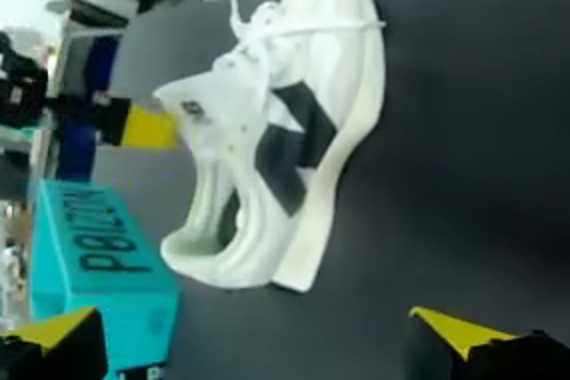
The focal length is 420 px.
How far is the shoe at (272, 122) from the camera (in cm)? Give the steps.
Real size ≈ 14.8 cm
Opposite edges: (172, 82), (350, 153)
Apparent size = √((350 − 172)² + (153 − 82)²) = 192 px
Distance from the camera = focal length × real size / apparent size = 420 × 14.8 / 192 = 32.4 cm
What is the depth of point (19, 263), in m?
2.597
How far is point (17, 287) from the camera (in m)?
2.679
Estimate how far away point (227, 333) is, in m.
0.453
